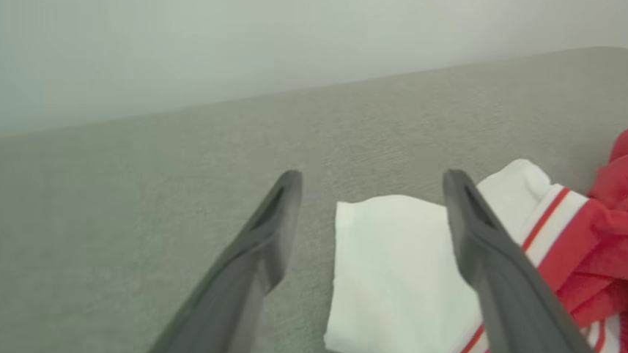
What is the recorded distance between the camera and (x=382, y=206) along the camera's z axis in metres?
0.215

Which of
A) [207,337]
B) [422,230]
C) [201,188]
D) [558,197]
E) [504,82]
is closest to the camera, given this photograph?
[207,337]

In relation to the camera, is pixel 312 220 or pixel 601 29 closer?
pixel 312 220

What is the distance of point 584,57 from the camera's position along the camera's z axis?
0.434 m

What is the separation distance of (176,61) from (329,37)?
0.617 ft

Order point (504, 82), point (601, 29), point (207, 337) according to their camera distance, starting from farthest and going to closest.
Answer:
point (601, 29), point (504, 82), point (207, 337)

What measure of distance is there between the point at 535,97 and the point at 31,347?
16.53 inches

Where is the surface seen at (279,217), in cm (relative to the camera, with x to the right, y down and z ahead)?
(-0.8, 1.0, 9.0)

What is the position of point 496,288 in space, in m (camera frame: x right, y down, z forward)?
(0.036, 0.022, 0.068)

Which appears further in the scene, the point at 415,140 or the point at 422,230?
the point at 415,140

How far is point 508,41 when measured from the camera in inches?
21.33

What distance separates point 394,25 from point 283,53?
161mm

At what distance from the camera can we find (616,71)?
402 millimetres

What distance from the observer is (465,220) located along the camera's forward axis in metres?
0.082

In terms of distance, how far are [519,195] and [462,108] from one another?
0.167 meters

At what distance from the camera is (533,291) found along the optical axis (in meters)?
0.062

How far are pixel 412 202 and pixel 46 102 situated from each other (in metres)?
0.422

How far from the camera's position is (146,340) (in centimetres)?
18.0

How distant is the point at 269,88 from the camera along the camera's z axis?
486 mm

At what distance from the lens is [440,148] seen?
0.895 feet

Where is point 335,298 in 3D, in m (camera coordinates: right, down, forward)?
(0.010, 0.056, 0.168)

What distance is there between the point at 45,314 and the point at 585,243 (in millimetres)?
261

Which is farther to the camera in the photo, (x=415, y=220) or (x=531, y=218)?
(x=415, y=220)
